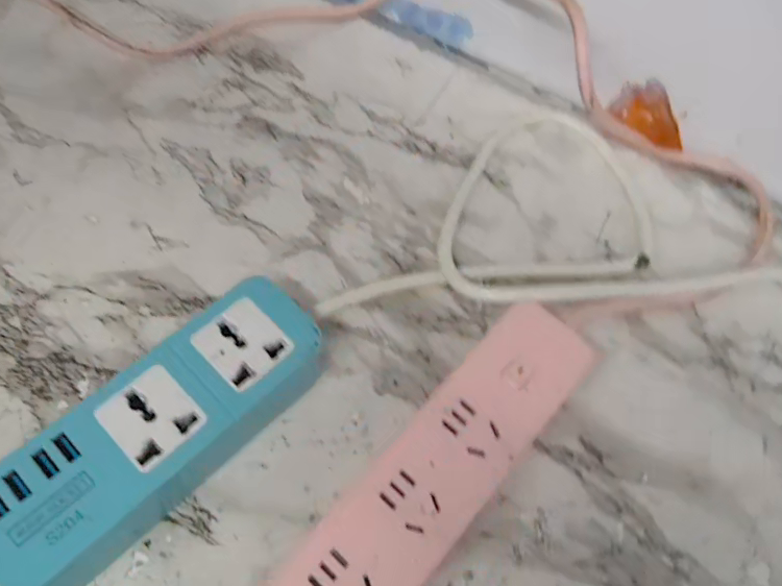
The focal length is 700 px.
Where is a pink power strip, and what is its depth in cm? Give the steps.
Position in the image: (381, 543)
Opposite edges: (391, 445), (474, 517)
Apparent size = sqrt((474 - 391)^2 + (517 - 445)^2) = 110 px
Real size: about 4.3 cm
Depth = focal length * real size / apparent size = 700 * 4.3 / 110 = 27.4 cm
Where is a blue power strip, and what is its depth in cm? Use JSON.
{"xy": [102, 473], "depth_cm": 27.2}
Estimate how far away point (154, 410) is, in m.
0.287
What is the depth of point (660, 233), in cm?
40.8
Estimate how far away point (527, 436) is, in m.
0.304
